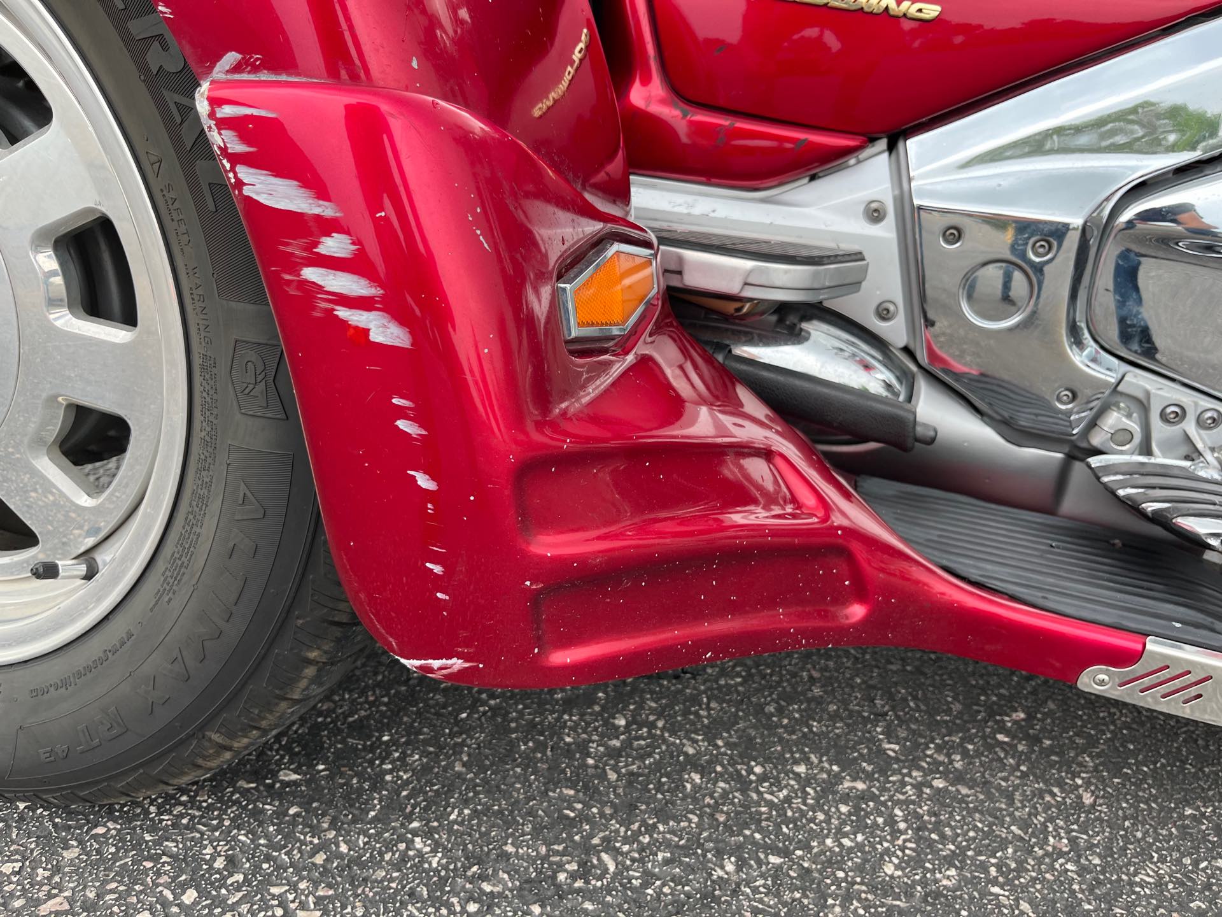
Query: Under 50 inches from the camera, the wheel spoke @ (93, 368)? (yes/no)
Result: Yes.
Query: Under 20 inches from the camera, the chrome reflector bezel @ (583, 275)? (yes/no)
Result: No.
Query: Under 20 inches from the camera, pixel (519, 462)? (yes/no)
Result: No.
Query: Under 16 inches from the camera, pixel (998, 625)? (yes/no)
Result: No.
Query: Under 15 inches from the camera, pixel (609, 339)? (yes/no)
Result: No.
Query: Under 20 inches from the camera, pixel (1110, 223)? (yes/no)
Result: No.
